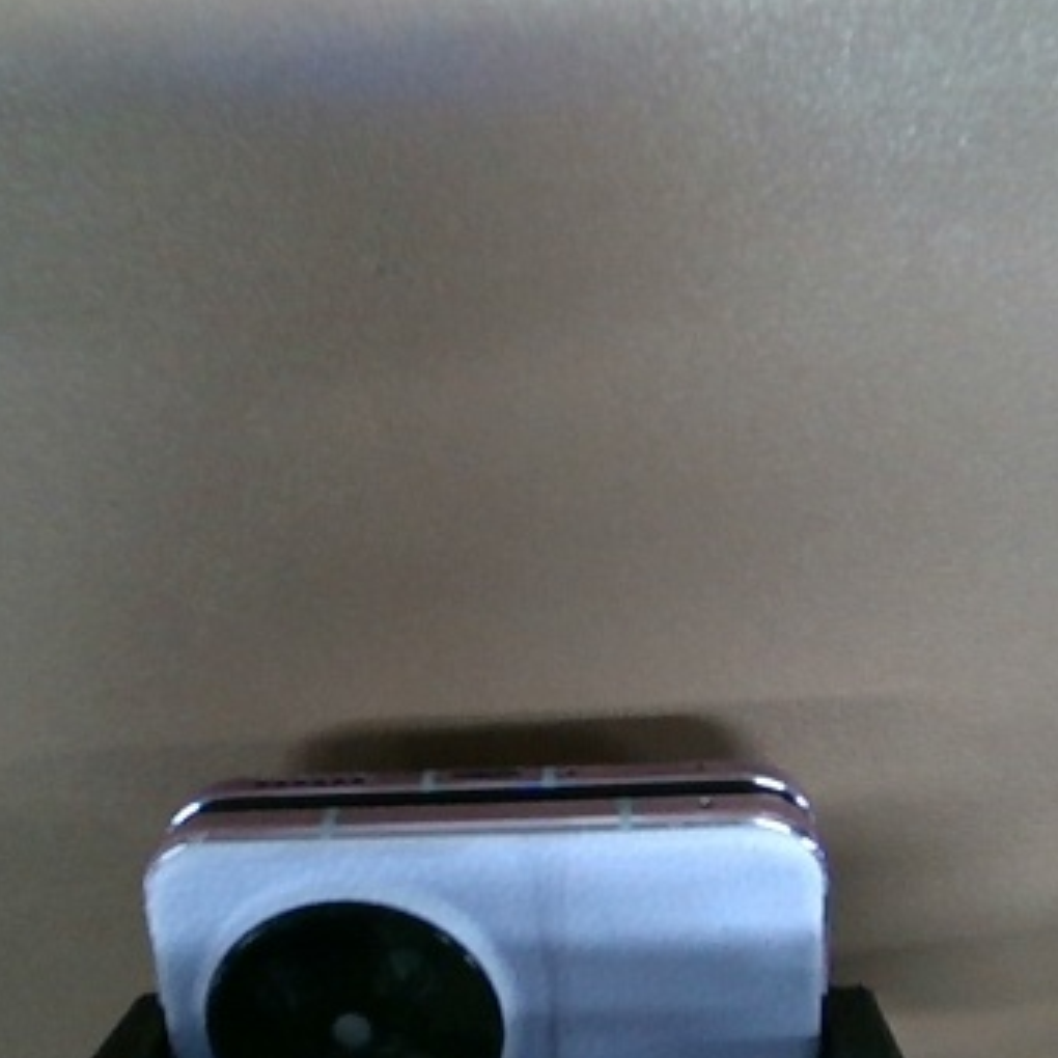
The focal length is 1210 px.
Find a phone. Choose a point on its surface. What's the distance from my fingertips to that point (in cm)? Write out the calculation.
Where the fingertips would meet: pixel (507, 1025), depth ≈ 16.4 cm
Phone: pixel (493, 1015), depth ≈ 13.5 cm
Forward = object depth - fingertip depth = 13.5 - 16.4 = -2.9 cm
Right of the fingertips ≈ 0.0 cm
Down from the fingertips ≈ -1.1 cm
Straight-line distance = √(forward² + right² + down²) = √((-2.9)² + 0.0² + (-1.1)²) = 3.1 cm
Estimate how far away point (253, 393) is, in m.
0.138
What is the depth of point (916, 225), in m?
0.134
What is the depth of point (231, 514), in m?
0.143
